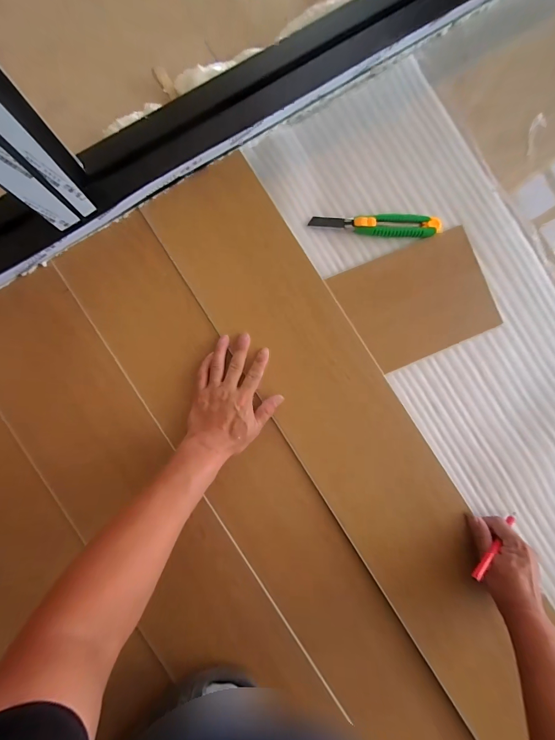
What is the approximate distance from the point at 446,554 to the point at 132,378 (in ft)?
1.81

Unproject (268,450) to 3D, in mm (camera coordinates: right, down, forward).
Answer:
(-14, 125, 508)

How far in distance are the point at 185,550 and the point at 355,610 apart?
28.9cm

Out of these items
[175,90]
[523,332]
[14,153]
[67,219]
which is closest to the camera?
[14,153]

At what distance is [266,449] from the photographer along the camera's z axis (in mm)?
508

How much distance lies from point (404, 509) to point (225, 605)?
313 mm

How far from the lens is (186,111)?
0.49m

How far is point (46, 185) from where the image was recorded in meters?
0.38

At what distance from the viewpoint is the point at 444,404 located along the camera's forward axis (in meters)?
0.54

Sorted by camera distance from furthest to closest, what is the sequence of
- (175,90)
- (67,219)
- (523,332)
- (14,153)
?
(523,332) > (175,90) > (67,219) > (14,153)

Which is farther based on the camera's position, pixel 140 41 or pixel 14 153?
pixel 140 41

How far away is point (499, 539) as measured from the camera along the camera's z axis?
0.48m

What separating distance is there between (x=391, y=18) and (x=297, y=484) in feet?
2.45

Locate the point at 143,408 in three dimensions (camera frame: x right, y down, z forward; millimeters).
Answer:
(-204, 58, 498)

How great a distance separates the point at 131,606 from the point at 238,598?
222mm

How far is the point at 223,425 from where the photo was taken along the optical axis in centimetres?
46.2

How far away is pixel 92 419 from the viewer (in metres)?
0.50

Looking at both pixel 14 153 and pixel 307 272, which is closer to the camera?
pixel 14 153

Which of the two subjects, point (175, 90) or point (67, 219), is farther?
point (175, 90)

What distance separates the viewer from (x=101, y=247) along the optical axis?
50.9 cm

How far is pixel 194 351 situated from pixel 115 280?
0.16m

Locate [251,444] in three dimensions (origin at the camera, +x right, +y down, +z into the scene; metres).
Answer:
(-0.040, 0.115, 0.506)

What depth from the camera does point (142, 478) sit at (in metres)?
0.50
